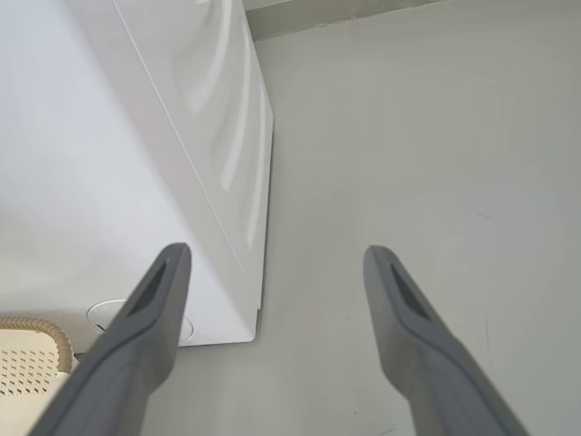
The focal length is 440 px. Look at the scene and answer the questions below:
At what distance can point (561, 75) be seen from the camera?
2.051 feet

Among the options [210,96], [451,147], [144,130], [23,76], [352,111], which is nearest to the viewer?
[23,76]

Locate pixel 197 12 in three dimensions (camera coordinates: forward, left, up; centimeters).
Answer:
(37.7, 8.5, 18.8)

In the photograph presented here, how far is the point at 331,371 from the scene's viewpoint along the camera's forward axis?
0.43 m

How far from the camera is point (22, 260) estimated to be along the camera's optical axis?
0.34m

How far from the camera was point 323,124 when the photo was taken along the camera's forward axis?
67.2 cm

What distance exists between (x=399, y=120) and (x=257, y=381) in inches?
16.36

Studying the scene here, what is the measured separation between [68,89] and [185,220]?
119mm

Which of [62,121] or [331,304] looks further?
[331,304]

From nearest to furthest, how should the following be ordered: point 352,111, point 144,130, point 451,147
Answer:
1. point 144,130
2. point 451,147
3. point 352,111

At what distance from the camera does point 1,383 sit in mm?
467

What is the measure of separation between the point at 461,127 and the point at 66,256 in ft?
1.70

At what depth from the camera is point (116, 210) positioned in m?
0.29

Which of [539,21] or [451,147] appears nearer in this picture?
[451,147]

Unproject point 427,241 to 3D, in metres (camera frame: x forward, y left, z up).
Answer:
(0.498, -0.153, -0.025)

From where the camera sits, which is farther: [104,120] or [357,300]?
[357,300]

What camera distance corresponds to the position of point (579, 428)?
1.158 ft

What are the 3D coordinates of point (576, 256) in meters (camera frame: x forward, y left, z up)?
(0.446, -0.284, -0.037)

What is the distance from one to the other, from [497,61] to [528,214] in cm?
31.2

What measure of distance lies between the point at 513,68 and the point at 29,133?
0.67 meters

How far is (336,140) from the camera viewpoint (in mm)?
642

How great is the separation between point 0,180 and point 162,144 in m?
0.11

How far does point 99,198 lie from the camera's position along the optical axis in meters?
0.28
